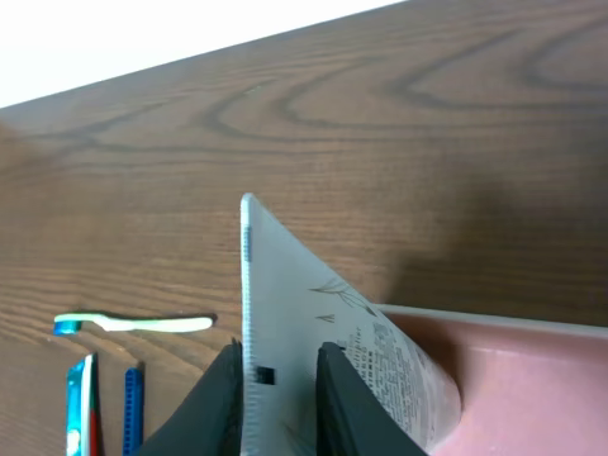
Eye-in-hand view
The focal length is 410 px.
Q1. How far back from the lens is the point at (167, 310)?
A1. The camera is 35 centimetres from the point at (167, 310).

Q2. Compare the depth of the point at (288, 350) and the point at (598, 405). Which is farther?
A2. Looks like the point at (598, 405).

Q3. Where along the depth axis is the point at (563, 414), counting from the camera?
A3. 22 centimetres, roughly.

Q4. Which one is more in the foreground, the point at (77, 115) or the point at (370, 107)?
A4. I'd say the point at (370, 107).

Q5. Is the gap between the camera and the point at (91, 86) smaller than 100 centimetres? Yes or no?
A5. Yes

